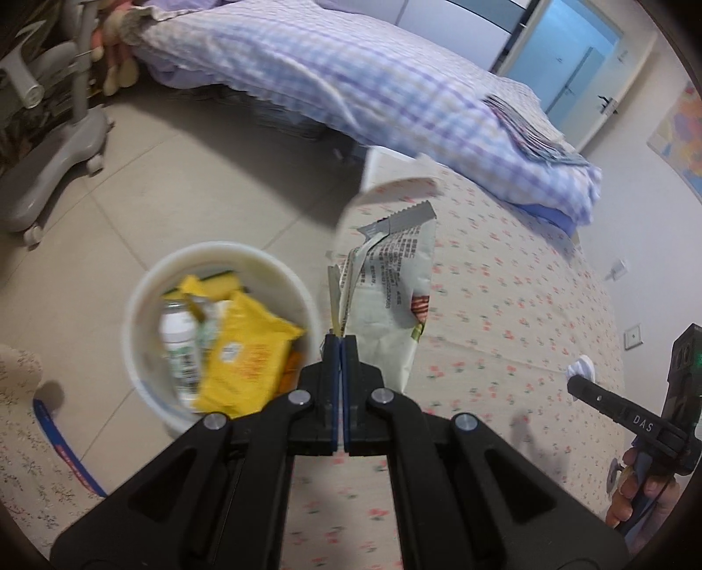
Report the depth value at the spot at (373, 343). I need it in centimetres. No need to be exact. It's about 13 cm away.
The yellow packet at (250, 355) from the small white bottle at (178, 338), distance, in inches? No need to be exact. 3 in
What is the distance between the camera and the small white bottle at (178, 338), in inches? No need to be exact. It's about 8 in away.
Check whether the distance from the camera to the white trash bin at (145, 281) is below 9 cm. no
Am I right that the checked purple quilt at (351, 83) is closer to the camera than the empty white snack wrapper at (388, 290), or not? no
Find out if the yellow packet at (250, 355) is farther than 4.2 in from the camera yes
